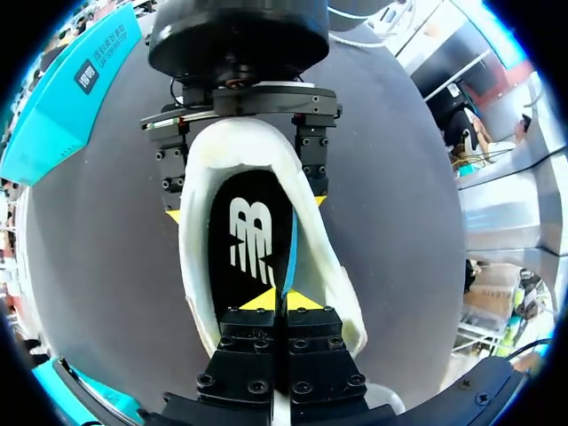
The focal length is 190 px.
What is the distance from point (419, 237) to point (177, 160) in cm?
29.2

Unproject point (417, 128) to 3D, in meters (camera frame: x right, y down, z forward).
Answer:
(0.242, -0.160, 0.243)

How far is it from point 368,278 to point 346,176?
121 millimetres

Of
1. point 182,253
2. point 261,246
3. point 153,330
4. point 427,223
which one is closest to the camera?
point 182,253

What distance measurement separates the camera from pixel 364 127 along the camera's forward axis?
0.716 ft

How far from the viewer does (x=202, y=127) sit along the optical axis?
185 millimetres

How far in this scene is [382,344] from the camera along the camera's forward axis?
0.19 m

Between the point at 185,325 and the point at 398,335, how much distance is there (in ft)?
0.91

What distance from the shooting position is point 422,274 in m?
0.21

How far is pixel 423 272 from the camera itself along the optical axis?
20.9 cm

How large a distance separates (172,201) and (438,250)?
34.8 centimetres

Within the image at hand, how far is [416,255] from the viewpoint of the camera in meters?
0.21

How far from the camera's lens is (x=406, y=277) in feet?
0.66

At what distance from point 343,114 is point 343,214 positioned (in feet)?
0.45

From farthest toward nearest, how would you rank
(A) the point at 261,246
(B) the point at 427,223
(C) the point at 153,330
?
(B) the point at 427,223
(C) the point at 153,330
(A) the point at 261,246

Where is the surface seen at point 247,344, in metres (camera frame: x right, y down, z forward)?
(-0.015, 0.054, 0.066)

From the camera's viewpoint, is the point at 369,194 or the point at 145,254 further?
the point at 369,194

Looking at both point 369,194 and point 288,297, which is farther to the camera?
point 369,194

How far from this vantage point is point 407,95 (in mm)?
255

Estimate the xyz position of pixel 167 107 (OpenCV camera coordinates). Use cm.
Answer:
(-8.1, -7.7, 9.7)

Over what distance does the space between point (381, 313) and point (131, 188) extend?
336 millimetres

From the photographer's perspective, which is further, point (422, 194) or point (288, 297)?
point (422, 194)

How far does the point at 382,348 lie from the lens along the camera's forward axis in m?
0.18
